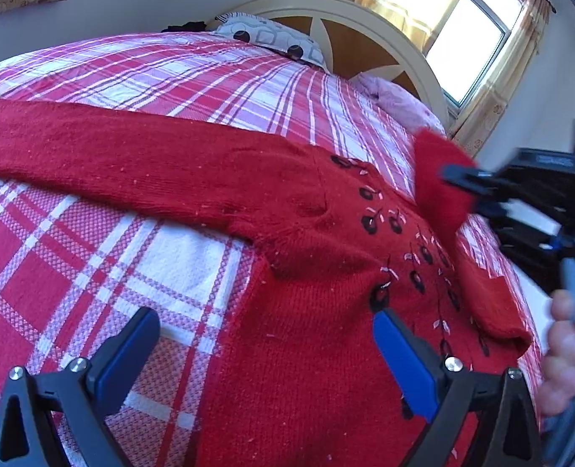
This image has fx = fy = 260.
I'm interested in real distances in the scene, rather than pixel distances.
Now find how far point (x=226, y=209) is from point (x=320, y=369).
113 mm
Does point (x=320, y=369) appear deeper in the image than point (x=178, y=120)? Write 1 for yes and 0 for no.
0
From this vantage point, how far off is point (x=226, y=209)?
165 mm
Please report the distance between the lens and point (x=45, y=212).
99 mm
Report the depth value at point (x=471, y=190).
140 mm
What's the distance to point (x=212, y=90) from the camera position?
321 mm
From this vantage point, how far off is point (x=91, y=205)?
121 mm
